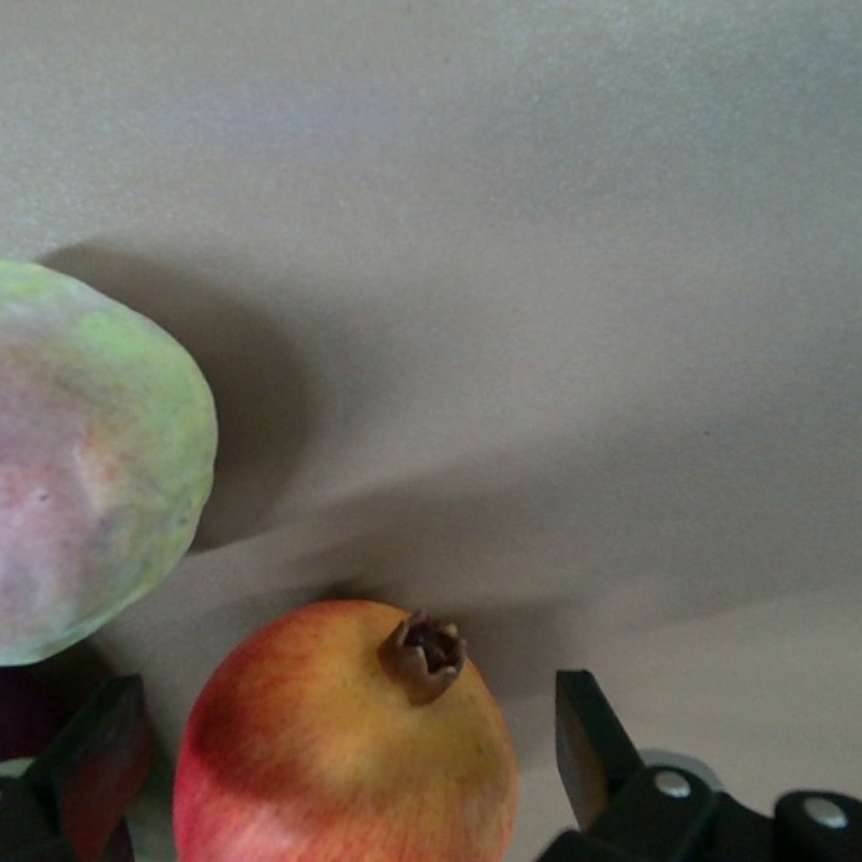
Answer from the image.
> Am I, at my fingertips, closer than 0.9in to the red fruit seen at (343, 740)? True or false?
false
